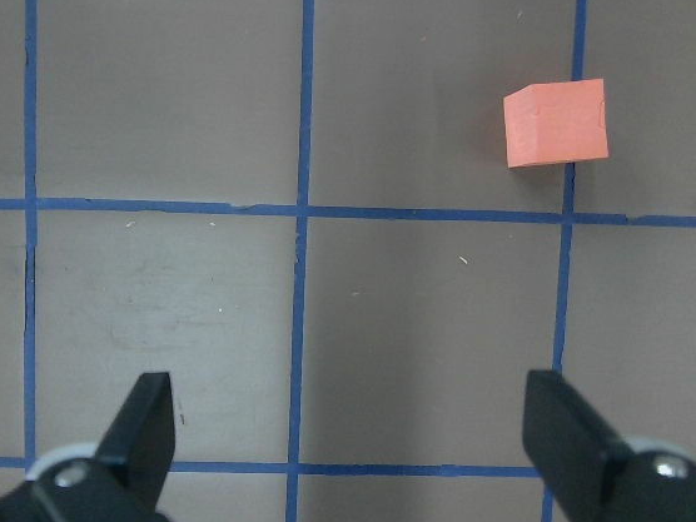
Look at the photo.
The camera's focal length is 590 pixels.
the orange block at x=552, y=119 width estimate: 7.7 centimeters
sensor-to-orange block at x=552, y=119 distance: 46.0 centimeters
